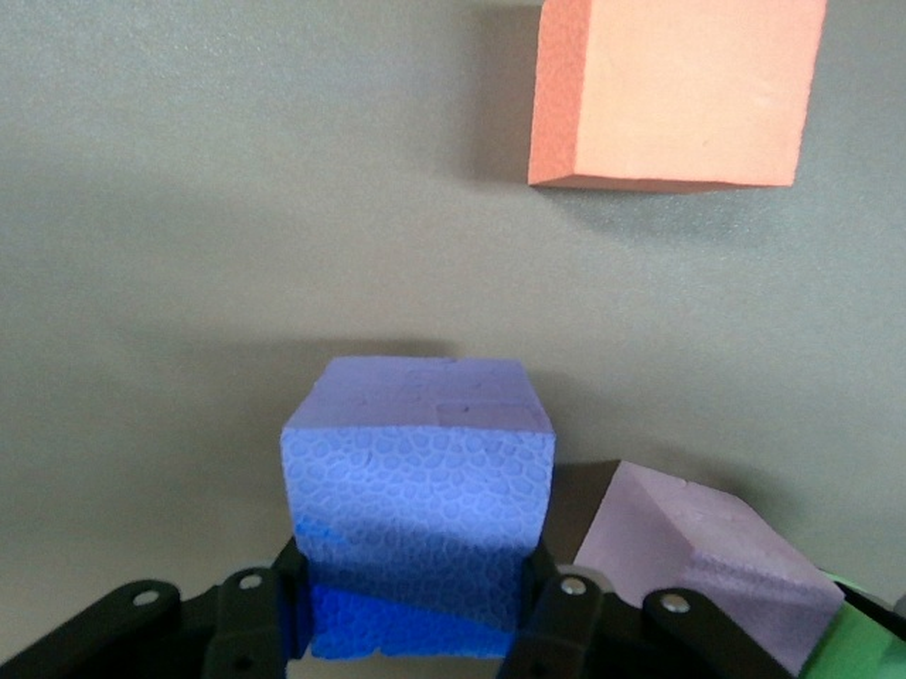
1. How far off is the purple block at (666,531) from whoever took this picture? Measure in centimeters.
roughly 18.4cm
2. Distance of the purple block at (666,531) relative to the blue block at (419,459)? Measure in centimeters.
roughly 10.9cm
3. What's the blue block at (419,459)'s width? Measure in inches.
roughly 2.2in
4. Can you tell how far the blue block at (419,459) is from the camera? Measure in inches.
roughly 4.6in
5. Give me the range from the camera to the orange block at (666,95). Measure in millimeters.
roughly 139mm
